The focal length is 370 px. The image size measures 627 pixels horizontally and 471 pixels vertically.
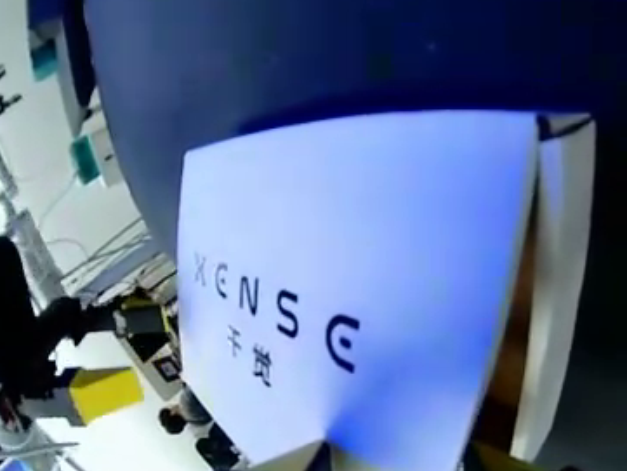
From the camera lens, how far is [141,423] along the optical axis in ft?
9.090

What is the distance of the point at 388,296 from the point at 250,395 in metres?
0.091

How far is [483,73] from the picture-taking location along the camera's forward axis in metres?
0.095

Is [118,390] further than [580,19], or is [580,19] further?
[118,390]

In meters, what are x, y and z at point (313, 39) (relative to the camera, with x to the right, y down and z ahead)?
(-0.004, -0.086, 0.143)

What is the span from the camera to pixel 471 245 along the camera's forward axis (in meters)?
0.069

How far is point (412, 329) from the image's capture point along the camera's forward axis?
8.0 centimetres

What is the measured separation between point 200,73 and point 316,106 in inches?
4.87

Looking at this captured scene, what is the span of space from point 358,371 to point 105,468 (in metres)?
3.640

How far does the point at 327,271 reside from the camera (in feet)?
0.336

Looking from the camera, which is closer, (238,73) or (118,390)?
(118,390)

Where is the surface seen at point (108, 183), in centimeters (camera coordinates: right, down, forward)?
(-154.6, -45.0, 240.7)

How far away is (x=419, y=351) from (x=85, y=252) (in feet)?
10.253

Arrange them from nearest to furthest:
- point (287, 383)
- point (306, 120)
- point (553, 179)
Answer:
point (553, 179) < point (287, 383) < point (306, 120)

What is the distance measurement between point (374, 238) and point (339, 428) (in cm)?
5.8

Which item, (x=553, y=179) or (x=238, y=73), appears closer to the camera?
(x=553, y=179)

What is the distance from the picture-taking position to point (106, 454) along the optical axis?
2.465 meters

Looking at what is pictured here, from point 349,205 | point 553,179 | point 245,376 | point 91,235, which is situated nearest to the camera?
point 553,179

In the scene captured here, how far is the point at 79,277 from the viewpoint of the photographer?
6.028ft

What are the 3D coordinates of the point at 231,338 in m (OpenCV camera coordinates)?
(-0.038, 0.044, 0.155)

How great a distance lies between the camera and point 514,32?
0.081 m

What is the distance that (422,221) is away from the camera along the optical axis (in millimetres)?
79

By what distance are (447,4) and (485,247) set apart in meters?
0.081
